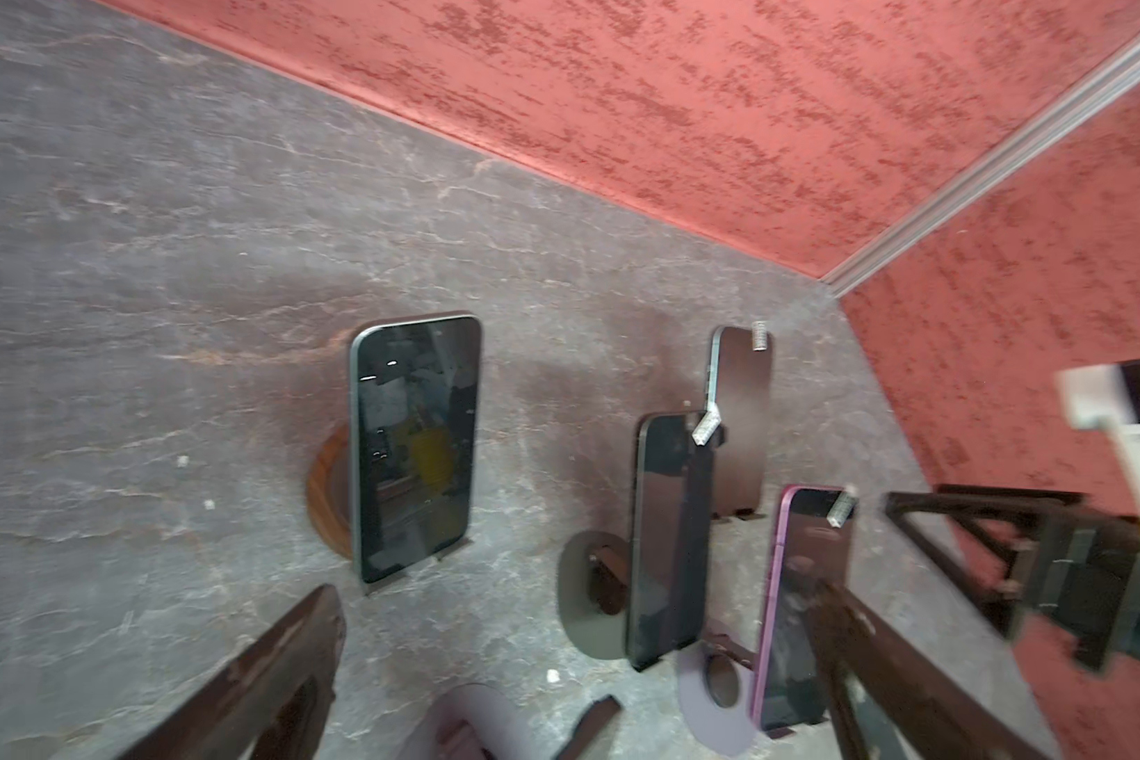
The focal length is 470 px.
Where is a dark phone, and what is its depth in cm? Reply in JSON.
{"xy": [411, 358], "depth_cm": 23.7}
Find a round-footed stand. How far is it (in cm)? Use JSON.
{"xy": [713, 680], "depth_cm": 36.6}
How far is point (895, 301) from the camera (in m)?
0.833
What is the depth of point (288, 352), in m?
0.333
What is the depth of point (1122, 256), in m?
0.598
